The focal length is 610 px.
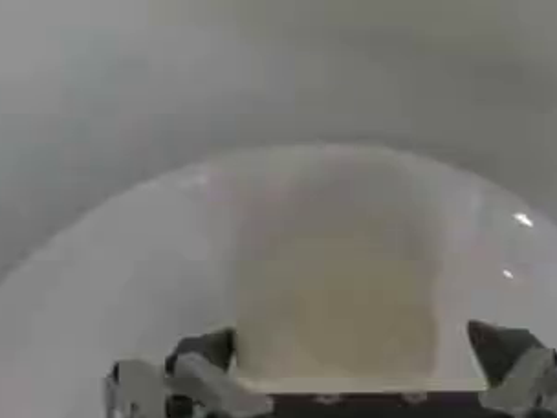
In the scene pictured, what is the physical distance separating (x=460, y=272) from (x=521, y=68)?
9.8 cm

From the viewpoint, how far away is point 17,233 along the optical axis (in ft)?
0.774

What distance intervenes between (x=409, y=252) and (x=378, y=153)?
0.043m

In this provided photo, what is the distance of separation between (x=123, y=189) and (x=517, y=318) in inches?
6.72

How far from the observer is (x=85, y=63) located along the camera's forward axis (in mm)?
240

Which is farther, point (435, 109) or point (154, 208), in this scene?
point (435, 109)

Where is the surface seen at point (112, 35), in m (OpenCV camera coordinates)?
(-0.064, -0.067, 0.242)

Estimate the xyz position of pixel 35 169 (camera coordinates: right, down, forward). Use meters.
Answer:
(-0.091, -0.015, 0.237)

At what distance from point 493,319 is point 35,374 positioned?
0.180m

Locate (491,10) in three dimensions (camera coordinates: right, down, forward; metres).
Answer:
(0.097, -0.090, 0.265)

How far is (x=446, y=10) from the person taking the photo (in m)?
0.262

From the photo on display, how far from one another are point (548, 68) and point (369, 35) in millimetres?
87

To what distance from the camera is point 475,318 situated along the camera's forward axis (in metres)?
0.250

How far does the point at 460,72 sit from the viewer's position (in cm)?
26.2

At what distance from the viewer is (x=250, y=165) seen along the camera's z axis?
0.234m

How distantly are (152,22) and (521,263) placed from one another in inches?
7.06

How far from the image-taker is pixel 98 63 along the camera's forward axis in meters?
0.241

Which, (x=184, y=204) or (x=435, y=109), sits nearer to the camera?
(x=184, y=204)

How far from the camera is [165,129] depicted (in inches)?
9.59

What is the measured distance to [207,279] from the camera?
23.5 centimetres
